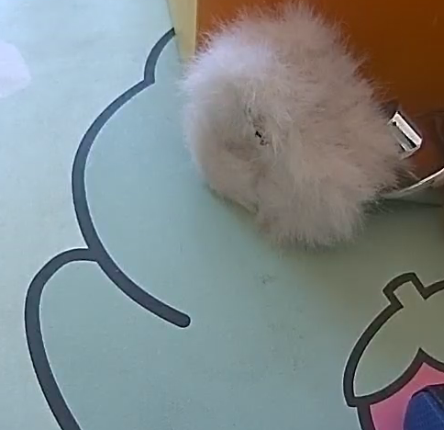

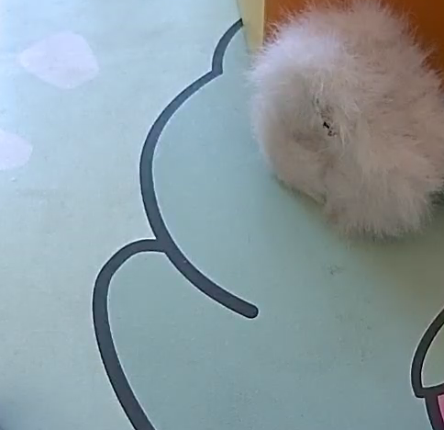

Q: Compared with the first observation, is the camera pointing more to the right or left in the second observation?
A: Left.
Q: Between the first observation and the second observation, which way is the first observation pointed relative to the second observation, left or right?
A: Right.
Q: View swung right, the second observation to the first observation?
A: Yes.
